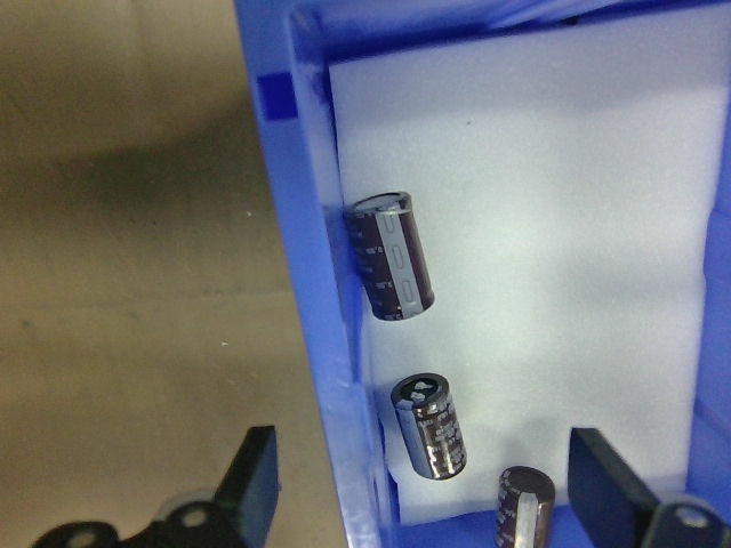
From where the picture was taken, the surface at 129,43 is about 219 mm away.
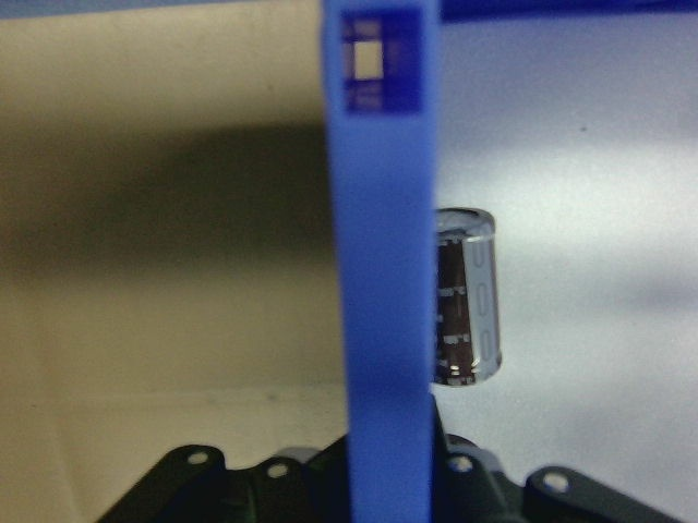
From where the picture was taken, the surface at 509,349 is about 225 mm away.
